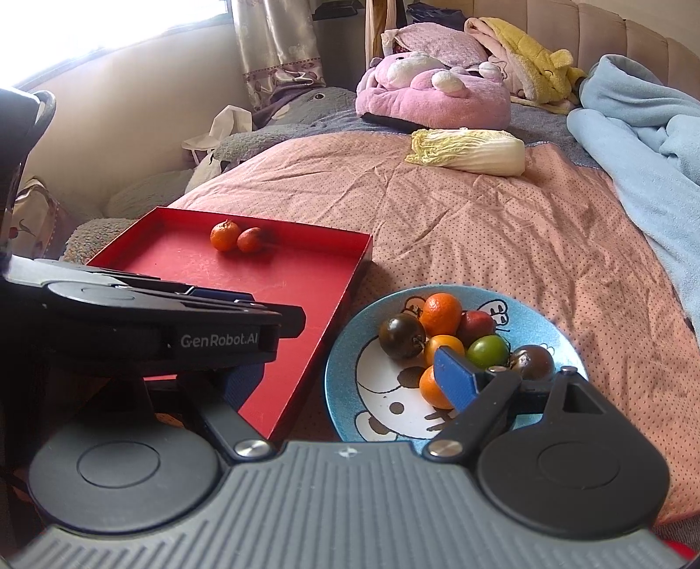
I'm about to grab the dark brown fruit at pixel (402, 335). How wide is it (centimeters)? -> roughly 3.6 cm
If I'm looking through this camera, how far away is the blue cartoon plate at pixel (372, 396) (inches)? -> roughly 9.1 in
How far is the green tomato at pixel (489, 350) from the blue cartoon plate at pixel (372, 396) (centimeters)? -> roughly 9.6 cm
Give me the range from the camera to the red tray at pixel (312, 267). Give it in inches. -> roughly 13.6 in
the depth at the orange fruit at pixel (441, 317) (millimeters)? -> roughly 251 mm
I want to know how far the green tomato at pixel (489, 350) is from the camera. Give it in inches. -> roughly 9.1 in
